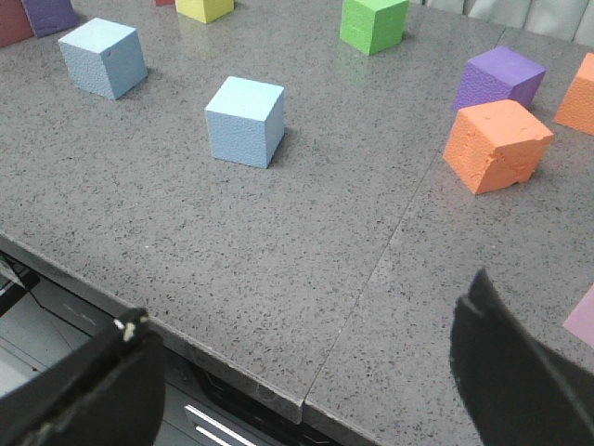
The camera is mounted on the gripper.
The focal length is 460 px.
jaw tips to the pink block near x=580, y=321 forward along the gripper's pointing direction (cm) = 19.1
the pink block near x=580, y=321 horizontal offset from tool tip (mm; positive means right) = +205
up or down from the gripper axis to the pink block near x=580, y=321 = down
